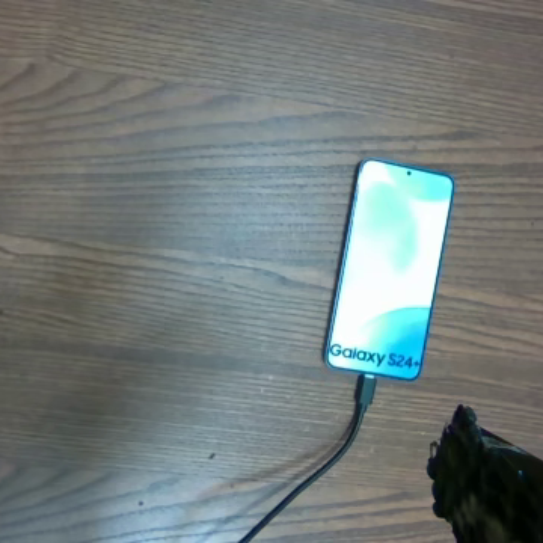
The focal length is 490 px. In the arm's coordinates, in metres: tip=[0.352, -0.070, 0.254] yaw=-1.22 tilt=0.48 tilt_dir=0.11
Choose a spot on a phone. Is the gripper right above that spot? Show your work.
Phone: at (401, 193)
Going straight down, the gripper lands at: (167, 320)
Error right in the image ≈ 0.172 m
Error up in the image ≈ 0.095 m
Image right, in the arm's axes = (cos(yaw), sin(yaw)) = (cos(-1.22), sin(-1.22)) = (0.344, -0.939)
Image up, in the arm's axes = (-sin(yaw), cos(yaw)) = (0.939, 0.344)
Move = error right × image right + error up × image up = 0.172 × (0.344, -0.939) + 0.095 × (0.939, 0.344) = (0.148, -0.129) m
Target = tip + move = (0.352, -0.070) + (0.148, -0.129) = (0.500, -0.199) m
Length of the move = √(0.148² + (-0.129)²) = 0.196 m
Lined up (within 0.02 m)? 0.196 ≥ 0.02, so no
